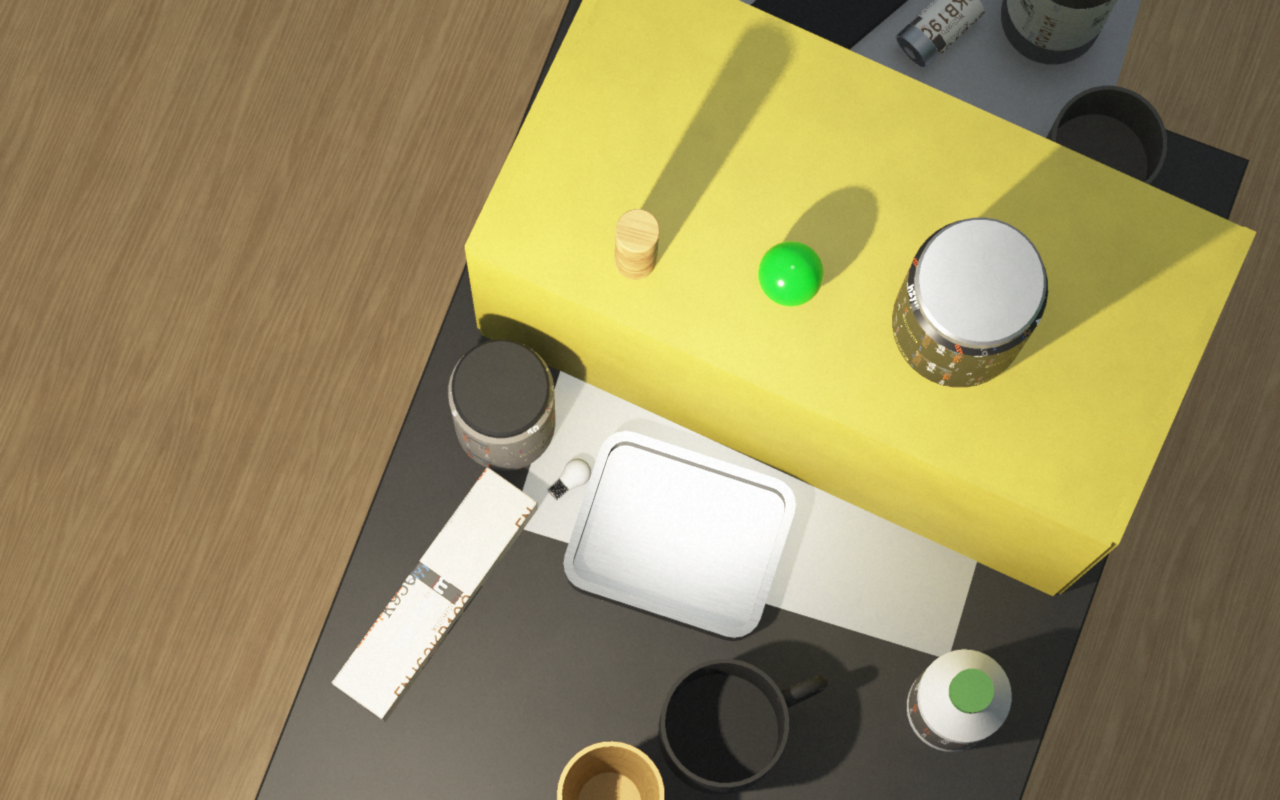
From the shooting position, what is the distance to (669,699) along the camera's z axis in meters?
2.477

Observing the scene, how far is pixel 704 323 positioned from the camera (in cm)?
232.2

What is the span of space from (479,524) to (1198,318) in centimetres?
54.6

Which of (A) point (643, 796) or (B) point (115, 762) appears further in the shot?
(B) point (115, 762)

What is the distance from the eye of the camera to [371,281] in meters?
3.423

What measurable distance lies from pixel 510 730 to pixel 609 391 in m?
0.256

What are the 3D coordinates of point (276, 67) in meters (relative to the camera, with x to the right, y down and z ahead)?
(-0.353, -0.323, 3.457)

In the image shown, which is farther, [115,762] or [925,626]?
[115,762]

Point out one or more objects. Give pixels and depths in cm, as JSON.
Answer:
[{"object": "battery", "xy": [937, 29], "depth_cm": 261.9}, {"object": "cylinder", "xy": [636, 244], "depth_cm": 223.9}]

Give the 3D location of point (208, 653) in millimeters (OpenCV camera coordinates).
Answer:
(-407, 239, 3361)

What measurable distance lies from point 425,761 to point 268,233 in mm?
990

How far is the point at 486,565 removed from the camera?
8.336ft

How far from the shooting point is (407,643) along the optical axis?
8.303ft

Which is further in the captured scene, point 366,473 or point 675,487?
point 366,473

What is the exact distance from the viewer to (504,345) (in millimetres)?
2453

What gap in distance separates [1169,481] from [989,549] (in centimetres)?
92.5

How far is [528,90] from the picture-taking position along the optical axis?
3.457 meters

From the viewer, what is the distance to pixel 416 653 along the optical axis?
253.0cm
